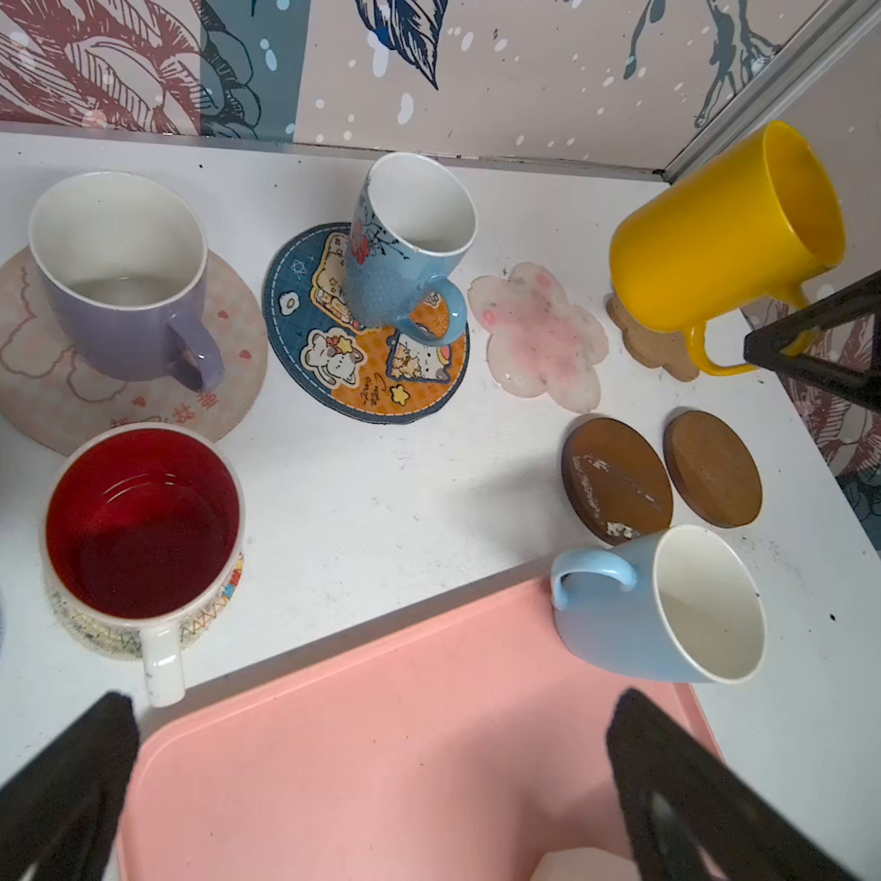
the yellow cup seen at (719, 228) offset from gripper (L/R) (inches): right: 7.3
three-part gripper move to the pink tray seen at (393, 808) (inches): right: 0.5; down: 8.7; forward: 3.9
the yellow cup seen at (719, 228) vertical offset from gripper line, end-effector frame (inches): up: 2.3
the yellow cup seen at (719, 228) distance along gripper axis (inches): 8.5
